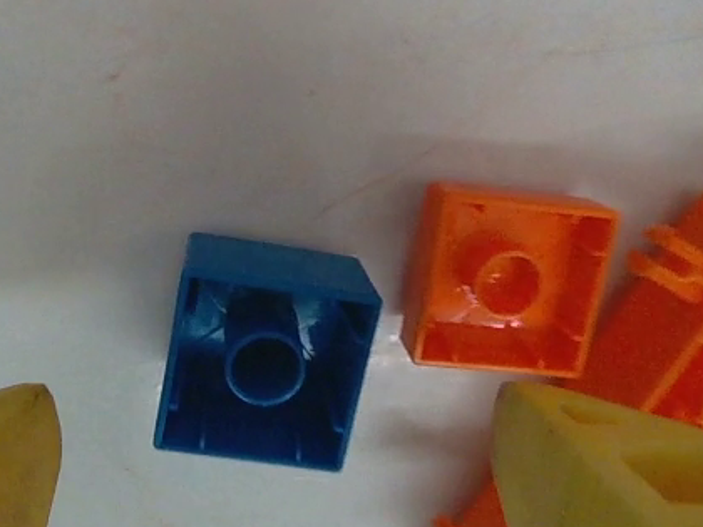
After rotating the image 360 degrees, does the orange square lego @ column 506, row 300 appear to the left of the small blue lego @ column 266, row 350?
no
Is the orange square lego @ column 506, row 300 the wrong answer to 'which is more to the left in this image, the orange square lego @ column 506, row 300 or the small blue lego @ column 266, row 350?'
yes
